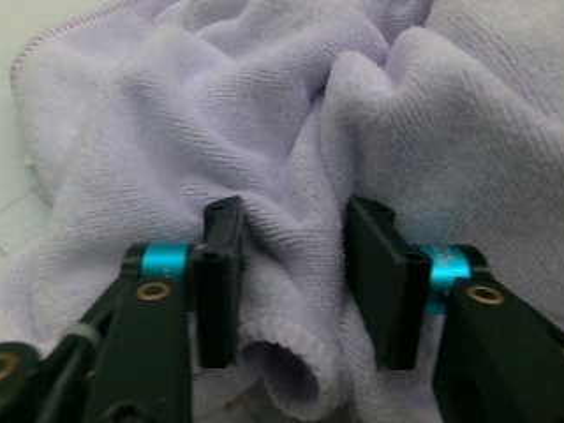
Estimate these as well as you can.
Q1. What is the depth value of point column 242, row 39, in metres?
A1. 0.148m from the camera.

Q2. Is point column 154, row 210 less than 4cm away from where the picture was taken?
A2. Nope

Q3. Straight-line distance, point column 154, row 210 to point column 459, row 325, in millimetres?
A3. I'd say 70mm.

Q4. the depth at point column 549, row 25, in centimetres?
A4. 9.6cm.

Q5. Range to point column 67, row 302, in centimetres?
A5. 8.9cm from the camera.

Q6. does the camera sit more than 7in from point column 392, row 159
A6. Nope

